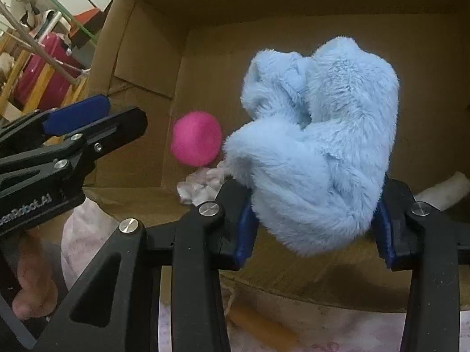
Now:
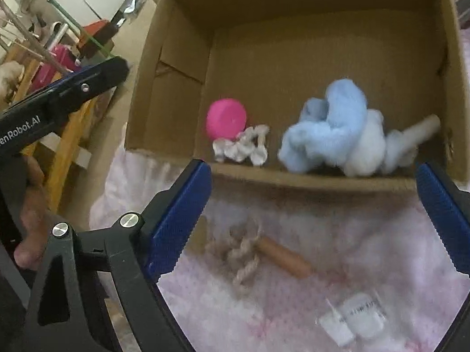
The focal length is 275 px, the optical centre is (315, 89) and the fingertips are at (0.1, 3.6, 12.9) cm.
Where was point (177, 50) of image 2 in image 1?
[137, 59]
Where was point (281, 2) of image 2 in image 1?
[268, 1]
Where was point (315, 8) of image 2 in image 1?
[312, 10]
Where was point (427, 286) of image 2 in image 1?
out of view
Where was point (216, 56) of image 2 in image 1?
[188, 65]
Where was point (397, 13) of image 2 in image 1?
[420, 21]
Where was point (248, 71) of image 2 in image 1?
[224, 87]
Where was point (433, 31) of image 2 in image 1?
[469, 47]
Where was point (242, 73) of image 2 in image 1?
[217, 89]
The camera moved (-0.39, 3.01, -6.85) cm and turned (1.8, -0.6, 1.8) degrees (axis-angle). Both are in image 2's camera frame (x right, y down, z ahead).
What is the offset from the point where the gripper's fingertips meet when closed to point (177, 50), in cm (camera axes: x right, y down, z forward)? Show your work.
In image 1: (137, 59)
Lens distortion: too large to triangulate
Depth by eye ~ 28.3 cm
Right of the camera ~ -15.8 cm
Down from the camera ~ -4.4 cm
From the fingertips = (right, down, depth) - fingertips = (-15.8, -4.4, 28.3) - (0.1, 3.6, 12.9) = (-15.9, -8.0, 15.4) cm
If I closed now, would that point be between the fingertips? no
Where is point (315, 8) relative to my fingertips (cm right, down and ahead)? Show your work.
In image 1: (312, 10)
Lens distortion: too large to triangulate
Depth by eye ~ 29.5 cm
Right of the camera ~ -0.1 cm
Down from the camera ~ -8.9 cm
From the fingertips = (right, down, depth) - fingertips = (-0.1, -8.9, 29.5) - (0.1, 3.6, 12.9) = (-0.2, -12.5, 16.6) cm
If I closed now, would that point be between the fingertips? no
